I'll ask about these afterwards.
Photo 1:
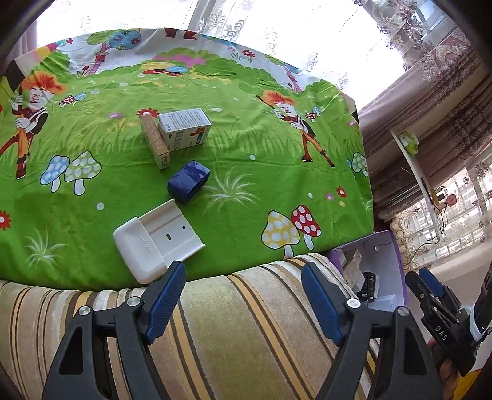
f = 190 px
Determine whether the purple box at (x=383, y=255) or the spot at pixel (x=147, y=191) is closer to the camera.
The spot at pixel (x=147, y=191).
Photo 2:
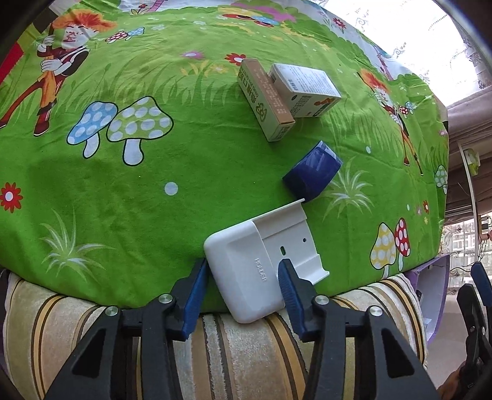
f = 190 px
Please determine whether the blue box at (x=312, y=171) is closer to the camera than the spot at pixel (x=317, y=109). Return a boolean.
True
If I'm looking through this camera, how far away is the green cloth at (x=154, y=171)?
12.5 cm.
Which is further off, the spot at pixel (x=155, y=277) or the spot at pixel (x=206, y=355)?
The spot at pixel (x=155, y=277).
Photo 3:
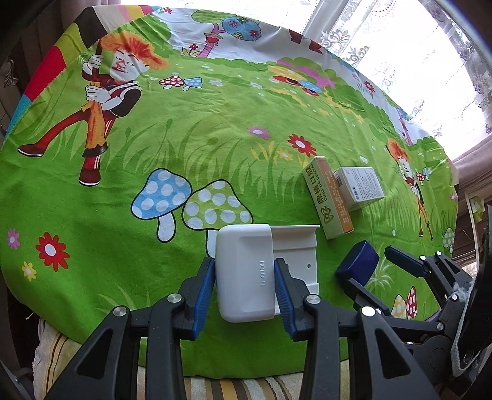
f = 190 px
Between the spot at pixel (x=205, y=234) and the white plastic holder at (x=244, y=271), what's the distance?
5.3 cm.
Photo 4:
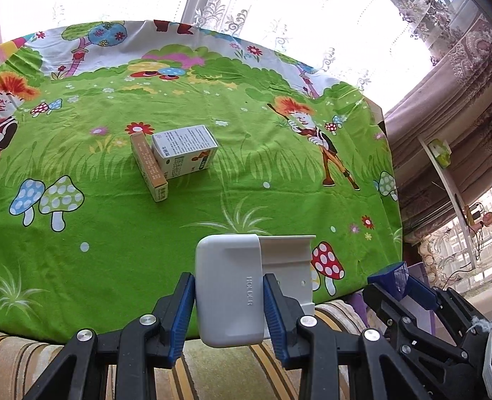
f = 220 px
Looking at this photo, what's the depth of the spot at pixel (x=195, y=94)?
35.6 cm.
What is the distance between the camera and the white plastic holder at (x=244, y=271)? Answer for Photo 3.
10.8 cm.
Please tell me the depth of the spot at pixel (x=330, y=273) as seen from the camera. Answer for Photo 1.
21.2 cm.
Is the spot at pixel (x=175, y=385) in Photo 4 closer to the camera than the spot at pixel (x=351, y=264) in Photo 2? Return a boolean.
True
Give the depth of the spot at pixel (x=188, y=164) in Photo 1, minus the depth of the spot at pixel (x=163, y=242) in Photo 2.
9.9 cm.
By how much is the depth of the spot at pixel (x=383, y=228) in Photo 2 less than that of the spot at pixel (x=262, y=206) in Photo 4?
9.2 cm.
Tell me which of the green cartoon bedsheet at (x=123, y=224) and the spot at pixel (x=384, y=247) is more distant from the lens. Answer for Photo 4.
The spot at pixel (x=384, y=247).
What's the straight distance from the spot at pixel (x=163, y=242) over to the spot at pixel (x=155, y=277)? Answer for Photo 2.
2.5 cm.
